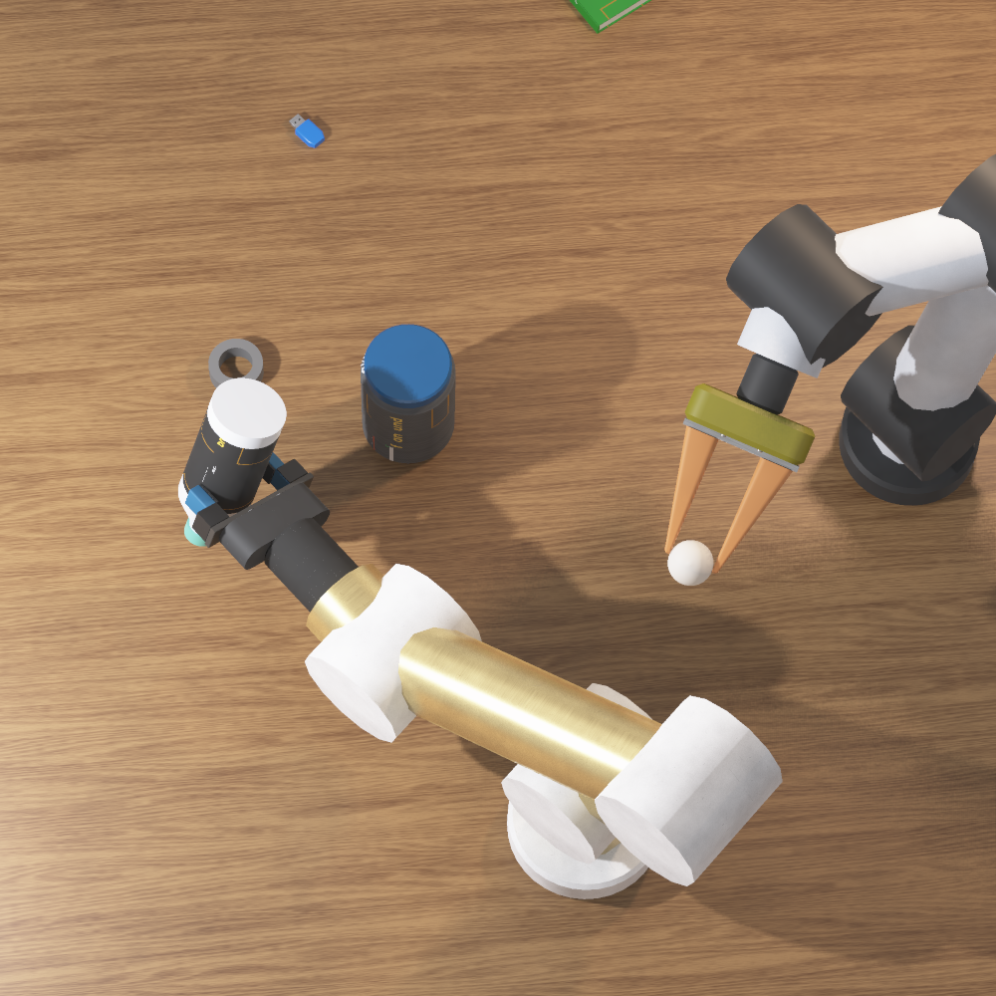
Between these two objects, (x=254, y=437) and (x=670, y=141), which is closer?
(x=254, y=437)

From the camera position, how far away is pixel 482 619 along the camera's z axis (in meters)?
3.340

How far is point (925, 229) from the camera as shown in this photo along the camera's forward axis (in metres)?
3.112

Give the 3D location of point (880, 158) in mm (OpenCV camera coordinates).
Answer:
(372, -329, 3540)

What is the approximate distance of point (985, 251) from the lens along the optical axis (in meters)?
3.101

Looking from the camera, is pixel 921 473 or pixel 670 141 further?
pixel 670 141

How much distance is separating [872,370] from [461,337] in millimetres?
405

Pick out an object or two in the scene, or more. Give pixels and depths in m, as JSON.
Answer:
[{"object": "bottle", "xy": [233, 446], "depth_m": 3.155}]

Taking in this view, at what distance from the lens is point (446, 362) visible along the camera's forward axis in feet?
10.814

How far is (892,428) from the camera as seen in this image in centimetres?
330.1

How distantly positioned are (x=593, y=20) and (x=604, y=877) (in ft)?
2.904

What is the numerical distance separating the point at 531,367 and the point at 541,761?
0.539 metres

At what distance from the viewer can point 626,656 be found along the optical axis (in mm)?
3328

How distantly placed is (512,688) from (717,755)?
0.205 meters

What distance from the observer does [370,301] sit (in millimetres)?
3467

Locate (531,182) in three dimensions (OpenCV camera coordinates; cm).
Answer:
(3.2, -30.4, 352.2)

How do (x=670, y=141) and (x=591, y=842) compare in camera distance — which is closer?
(x=591, y=842)

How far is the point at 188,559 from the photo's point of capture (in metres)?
3.358
